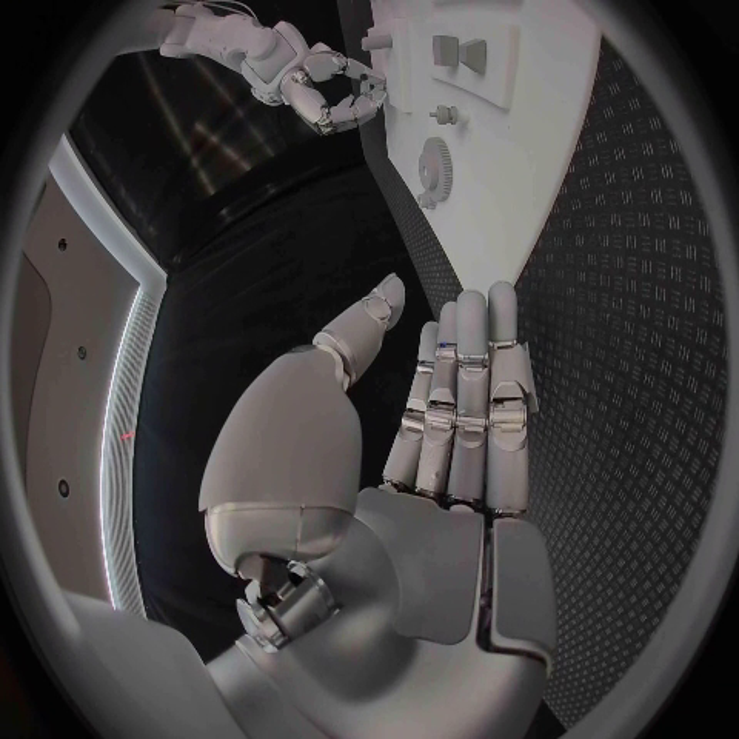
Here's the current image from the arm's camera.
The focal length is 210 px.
At what distance from the camera does the point at <544, 468> appear (centimetres)? Roughly is fine. Leave out the unit. Answer: 15
Report the point-to-point distance between the point at <544, 468> and the point at <397, 194>. Give it in centimetres. Roughly is fine. Leave out the unit. Answer: 46
I need to know which is nearer the camera, the point at <464, 285> or the point at <351, 264>. Answer: point at <464, 285>
Estimate the camera's range to the point at <433, 251>. Give it in centimetres. Roughly is fine. Leave out the unit. Answer: 31
Tell which is farther away: the point at <217, 404> or the point at <397, 194>. Answer: point at <217, 404>
